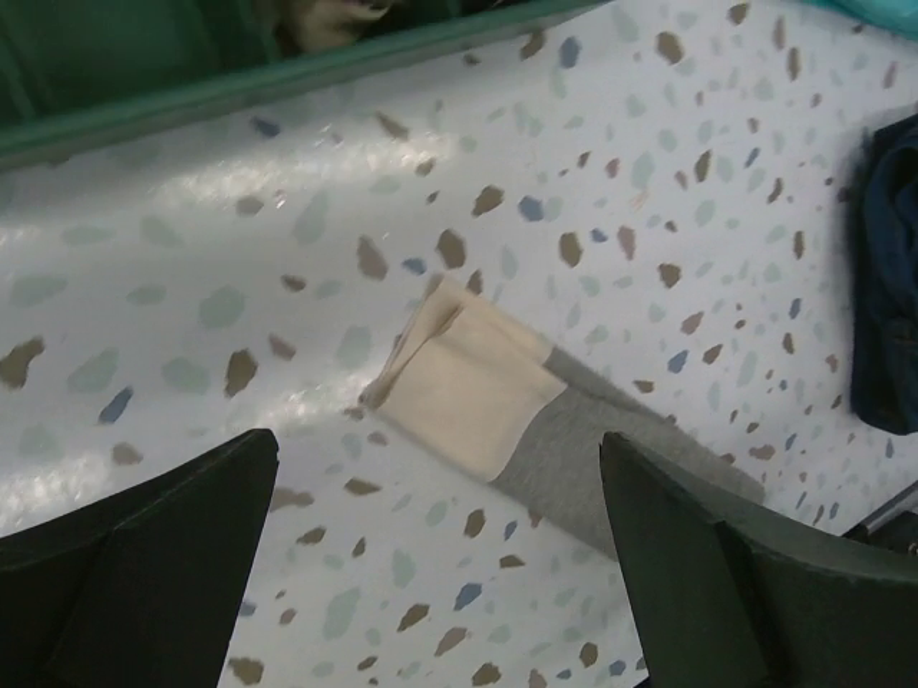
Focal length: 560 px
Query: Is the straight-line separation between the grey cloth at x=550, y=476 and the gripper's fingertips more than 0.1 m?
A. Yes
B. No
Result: A
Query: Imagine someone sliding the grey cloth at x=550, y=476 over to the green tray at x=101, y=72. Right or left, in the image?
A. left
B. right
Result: A
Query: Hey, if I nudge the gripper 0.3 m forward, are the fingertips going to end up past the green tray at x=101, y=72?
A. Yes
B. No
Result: A
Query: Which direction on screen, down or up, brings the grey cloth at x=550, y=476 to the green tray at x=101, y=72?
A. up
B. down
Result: A
